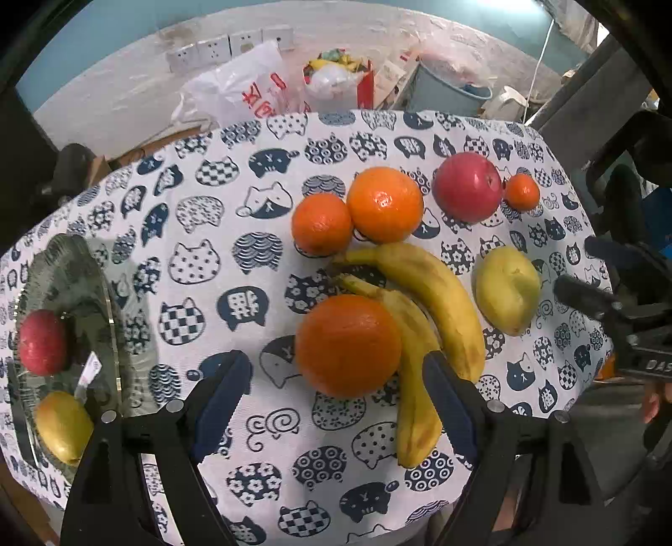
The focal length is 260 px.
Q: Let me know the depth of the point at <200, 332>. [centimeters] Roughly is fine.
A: The point at <200, 332> sits about 16cm away.
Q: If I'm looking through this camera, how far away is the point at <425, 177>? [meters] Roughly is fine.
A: The point at <425, 177> sits about 0.25m away.
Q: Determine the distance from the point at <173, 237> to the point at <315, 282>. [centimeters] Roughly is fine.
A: About 12cm, straight-line.
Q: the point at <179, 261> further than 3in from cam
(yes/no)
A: Yes
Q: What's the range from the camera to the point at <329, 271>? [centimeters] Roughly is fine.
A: Depth: 20cm.
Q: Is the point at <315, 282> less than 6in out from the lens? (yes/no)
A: No
